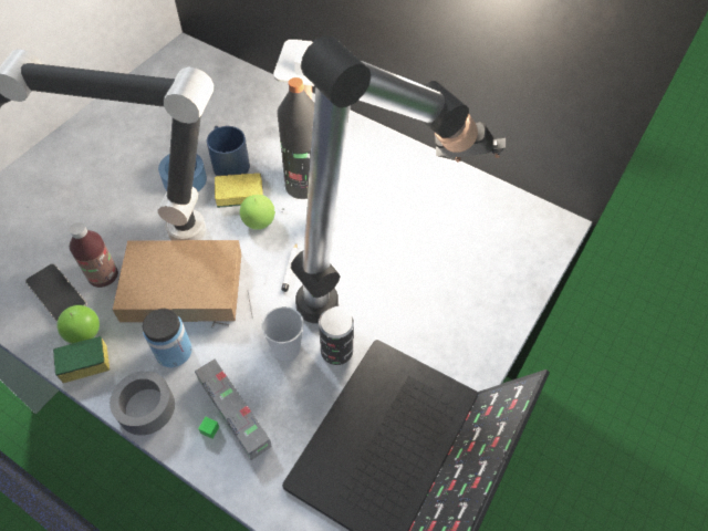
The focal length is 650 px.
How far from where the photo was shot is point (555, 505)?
6.526 feet

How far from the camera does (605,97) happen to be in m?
1.259

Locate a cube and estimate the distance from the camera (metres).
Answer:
(209, 427), 1.190 metres

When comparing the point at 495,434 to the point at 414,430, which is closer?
the point at 495,434

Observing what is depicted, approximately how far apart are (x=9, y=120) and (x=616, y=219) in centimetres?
217.3

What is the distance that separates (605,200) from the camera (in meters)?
1.439

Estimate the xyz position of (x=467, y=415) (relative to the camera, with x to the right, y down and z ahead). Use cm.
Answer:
(21.3, 28.1, 122.0)

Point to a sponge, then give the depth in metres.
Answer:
(81, 360), 1.246 metres

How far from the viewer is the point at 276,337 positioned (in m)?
1.308

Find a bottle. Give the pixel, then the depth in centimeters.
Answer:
(295,137), 136.8 centimeters

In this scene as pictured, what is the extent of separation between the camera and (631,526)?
1.957 metres

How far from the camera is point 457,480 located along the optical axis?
3.517 feet

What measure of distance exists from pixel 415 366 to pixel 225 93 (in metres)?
0.927

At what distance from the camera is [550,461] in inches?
81.26

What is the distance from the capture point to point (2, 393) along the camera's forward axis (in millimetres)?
2170

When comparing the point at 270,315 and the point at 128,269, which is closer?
the point at 270,315

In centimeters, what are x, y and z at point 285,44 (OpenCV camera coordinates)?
(-15.1, -48.9, 144.2)

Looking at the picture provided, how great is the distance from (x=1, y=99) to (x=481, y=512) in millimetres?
1117

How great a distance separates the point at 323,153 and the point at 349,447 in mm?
541

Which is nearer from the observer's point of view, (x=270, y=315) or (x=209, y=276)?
(x=270, y=315)
